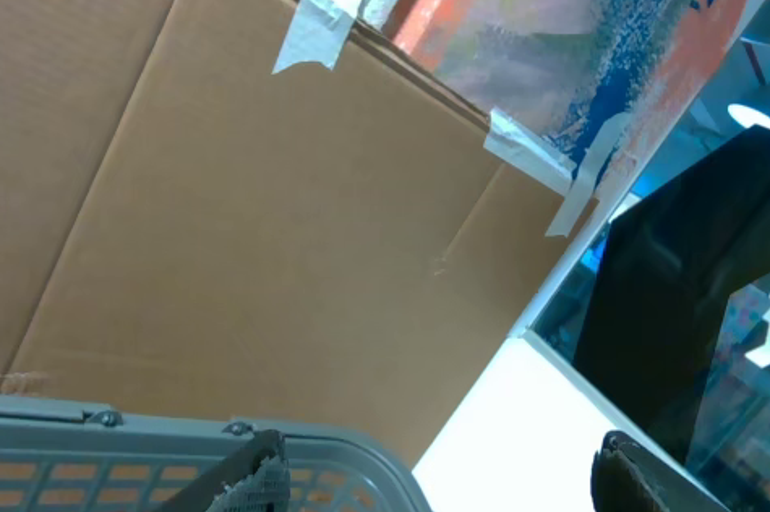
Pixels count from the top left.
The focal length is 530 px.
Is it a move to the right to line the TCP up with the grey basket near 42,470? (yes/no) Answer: No
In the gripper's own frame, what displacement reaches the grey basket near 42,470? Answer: Left 0.256 m; down 0.191 m; forward 0.176 m
